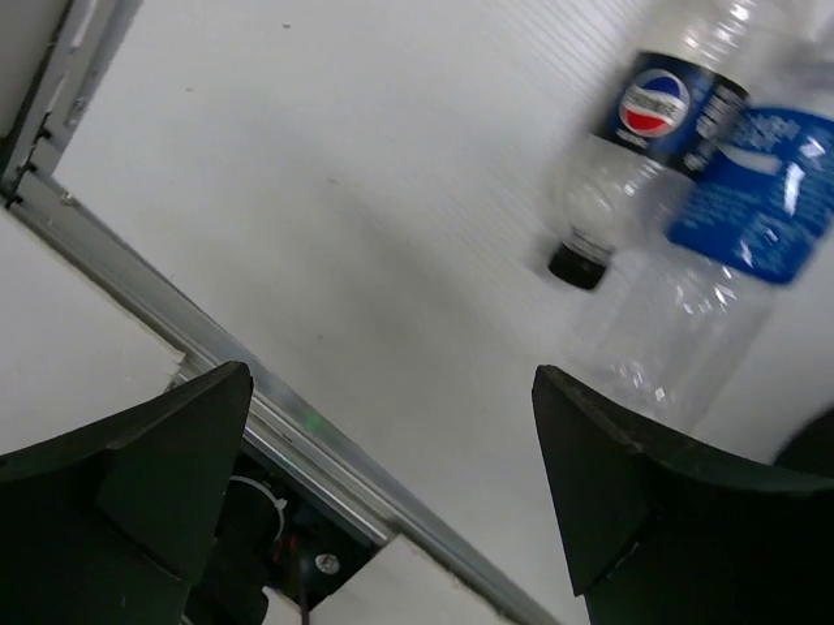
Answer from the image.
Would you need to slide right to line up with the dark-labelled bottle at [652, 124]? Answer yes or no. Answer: Yes.
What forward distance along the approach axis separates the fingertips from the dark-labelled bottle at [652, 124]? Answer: ~128 millimetres.
